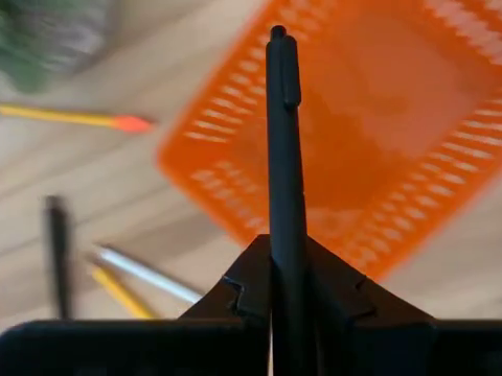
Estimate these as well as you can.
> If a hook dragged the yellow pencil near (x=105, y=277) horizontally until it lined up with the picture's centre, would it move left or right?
right
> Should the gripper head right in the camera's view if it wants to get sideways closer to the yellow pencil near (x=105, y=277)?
no
